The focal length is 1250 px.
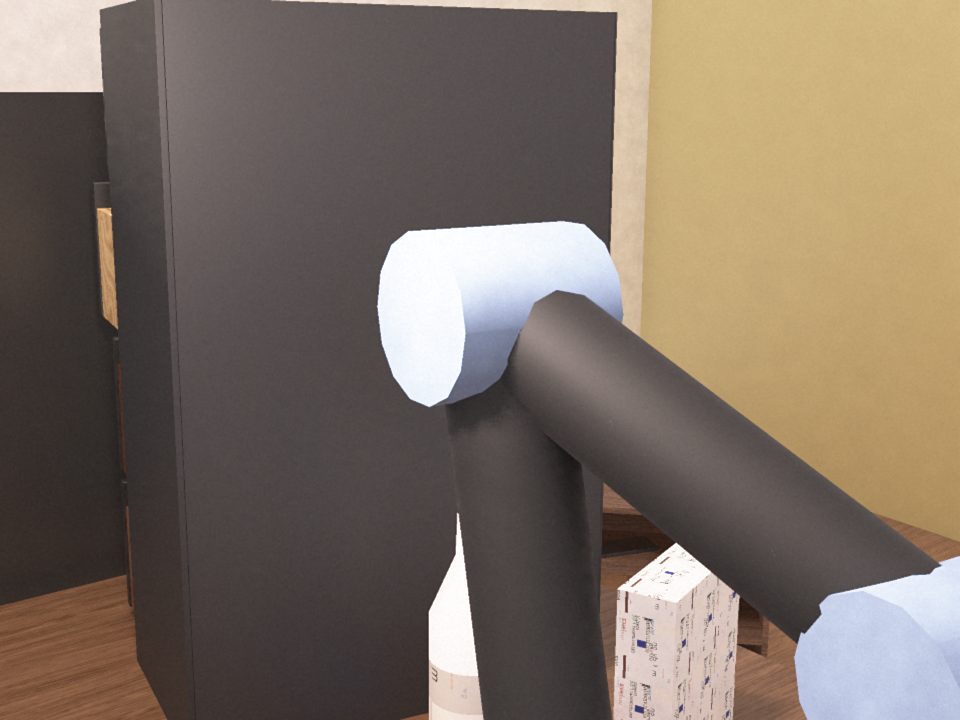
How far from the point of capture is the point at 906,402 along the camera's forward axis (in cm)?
437.8

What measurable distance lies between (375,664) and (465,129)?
51.4 centimetres

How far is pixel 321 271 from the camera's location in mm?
1098

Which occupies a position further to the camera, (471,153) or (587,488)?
(587,488)

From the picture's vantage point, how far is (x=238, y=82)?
3.389 ft

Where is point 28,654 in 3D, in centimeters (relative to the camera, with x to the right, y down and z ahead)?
(-49.2, 32.1, 136.1)

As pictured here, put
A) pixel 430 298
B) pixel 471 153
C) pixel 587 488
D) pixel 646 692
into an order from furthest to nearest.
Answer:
1. pixel 587 488
2. pixel 471 153
3. pixel 646 692
4. pixel 430 298

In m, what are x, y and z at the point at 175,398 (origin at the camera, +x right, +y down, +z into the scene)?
(-0.260, 0.033, 1.066)

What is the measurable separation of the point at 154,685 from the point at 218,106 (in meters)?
0.601

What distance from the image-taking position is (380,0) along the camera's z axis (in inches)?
173.91

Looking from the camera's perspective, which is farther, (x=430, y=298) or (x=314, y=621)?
(x=314, y=621)

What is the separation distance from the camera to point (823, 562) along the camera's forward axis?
657mm

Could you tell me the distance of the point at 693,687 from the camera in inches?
43.40

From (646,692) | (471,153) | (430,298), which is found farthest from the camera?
(471,153)

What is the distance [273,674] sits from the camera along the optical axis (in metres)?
1.156

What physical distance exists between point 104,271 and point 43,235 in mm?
128

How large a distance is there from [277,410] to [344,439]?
0.071 metres

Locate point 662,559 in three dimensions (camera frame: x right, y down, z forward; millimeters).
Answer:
(165, 181, 1133)

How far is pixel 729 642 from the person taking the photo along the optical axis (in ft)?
3.853

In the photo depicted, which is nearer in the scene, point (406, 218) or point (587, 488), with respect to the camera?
point (406, 218)

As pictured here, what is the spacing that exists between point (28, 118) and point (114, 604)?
0.580 metres

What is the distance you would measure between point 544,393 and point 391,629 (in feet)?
1.757

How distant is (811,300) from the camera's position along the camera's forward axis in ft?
15.304
